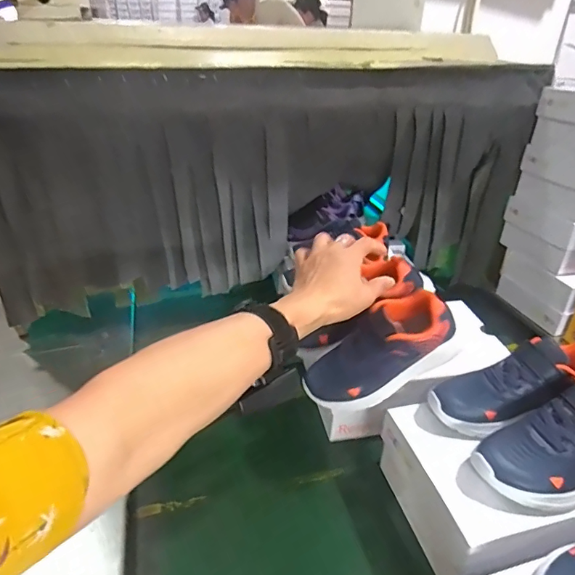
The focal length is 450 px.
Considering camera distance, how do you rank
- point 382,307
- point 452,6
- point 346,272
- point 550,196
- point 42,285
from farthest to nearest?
point 452,6
point 550,196
point 42,285
point 382,307
point 346,272

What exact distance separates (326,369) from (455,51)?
44.37 inches

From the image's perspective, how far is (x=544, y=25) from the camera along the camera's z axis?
1.869 meters

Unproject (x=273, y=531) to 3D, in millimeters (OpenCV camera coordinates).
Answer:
(-18, 304, 562)

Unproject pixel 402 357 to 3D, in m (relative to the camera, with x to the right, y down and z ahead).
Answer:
(0.141, 0.086, 0.550)

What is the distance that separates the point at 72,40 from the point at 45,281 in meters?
0.562

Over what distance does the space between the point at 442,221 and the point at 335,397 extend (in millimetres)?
558

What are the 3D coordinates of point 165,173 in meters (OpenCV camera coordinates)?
(-0.201, -0.188, 0.745)

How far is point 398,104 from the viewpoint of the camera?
80.4 centimetres

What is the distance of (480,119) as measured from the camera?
0.873 m

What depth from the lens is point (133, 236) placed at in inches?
31.09

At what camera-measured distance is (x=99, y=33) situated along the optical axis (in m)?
0.987

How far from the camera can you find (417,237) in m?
0.975

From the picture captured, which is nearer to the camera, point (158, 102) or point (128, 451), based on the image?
point (128, 451)

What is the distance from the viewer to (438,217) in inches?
37.88

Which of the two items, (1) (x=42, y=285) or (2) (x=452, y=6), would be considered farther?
(2) (x=452, y=6)

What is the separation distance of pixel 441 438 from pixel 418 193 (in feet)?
1.791

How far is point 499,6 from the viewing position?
1.773 meters

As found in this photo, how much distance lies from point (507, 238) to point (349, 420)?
1.936 feet

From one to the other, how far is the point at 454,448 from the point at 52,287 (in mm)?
683

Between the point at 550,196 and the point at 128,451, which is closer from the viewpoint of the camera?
the point at 128,451

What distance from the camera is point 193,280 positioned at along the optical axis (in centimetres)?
84.6

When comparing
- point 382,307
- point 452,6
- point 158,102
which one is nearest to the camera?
point 382,307
